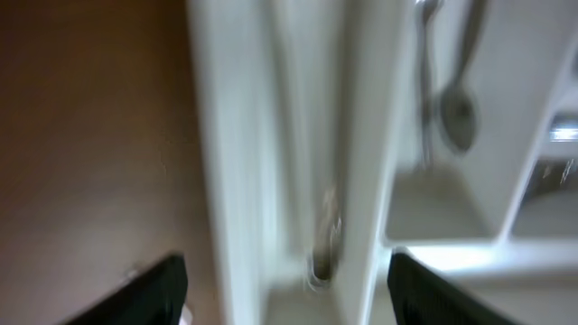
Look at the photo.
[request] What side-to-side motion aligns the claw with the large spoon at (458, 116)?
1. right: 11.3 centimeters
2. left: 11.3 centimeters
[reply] 1
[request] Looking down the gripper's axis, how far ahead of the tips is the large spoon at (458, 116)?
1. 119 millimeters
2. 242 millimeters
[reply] 1
